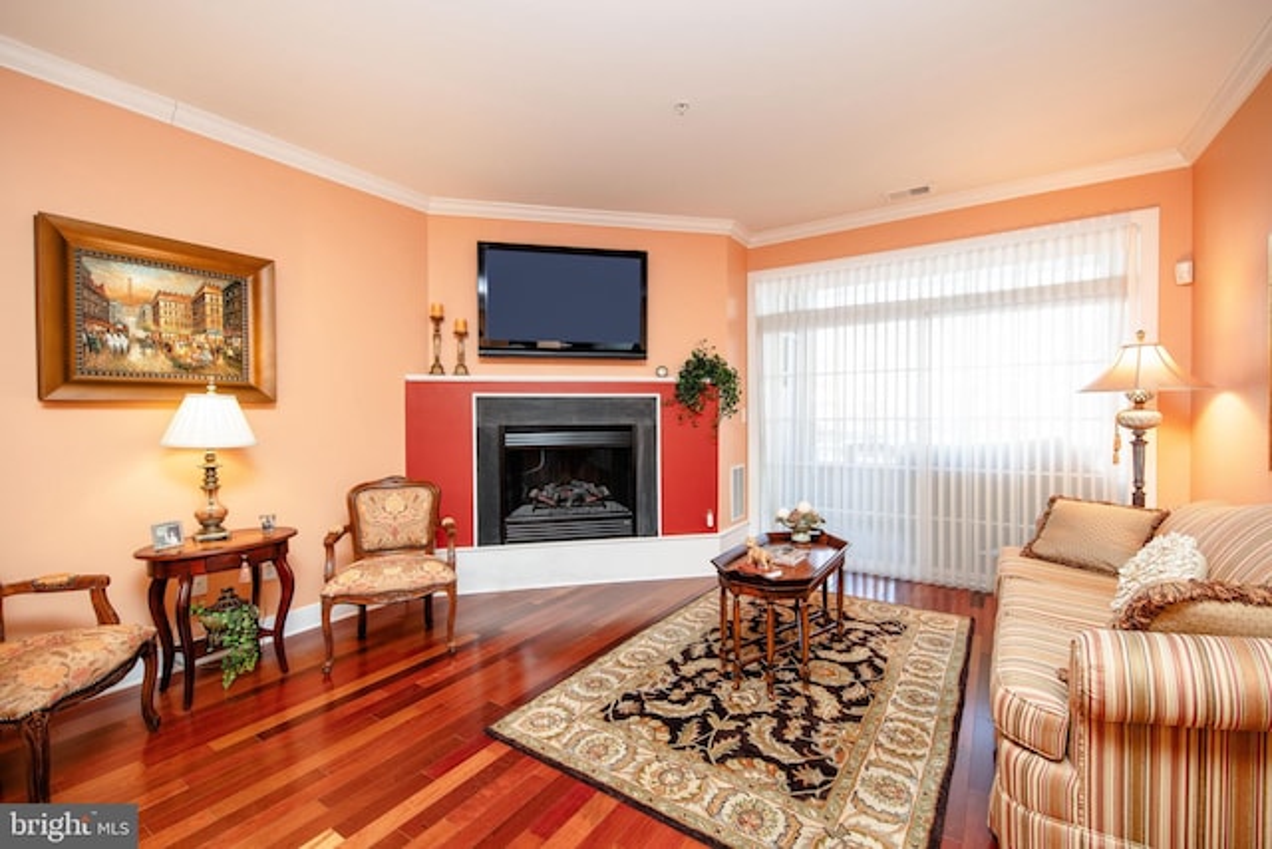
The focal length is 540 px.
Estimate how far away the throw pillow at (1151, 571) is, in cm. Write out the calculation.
Edge pixels: (1110, 602), (1208, 566)
Physical span ≈ 37.3 cm
Span in pixels = √((1208 − 1110)² + (602 − 566)²) = 104 px
Distance from the camera = focal length × physical span / span in pixels = 540 × 37.3 / 104 = 193.7 cm
